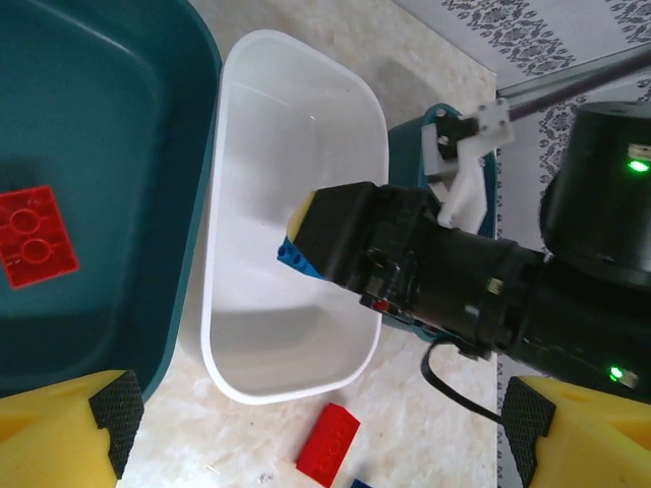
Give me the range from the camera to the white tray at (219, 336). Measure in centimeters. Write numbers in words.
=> thirty centimetres
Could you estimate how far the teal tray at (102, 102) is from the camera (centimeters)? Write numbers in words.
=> twenty-five centimetres
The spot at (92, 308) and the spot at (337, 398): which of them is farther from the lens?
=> the spot at (337, 398)
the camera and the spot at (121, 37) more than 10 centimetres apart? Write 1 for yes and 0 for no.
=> 1
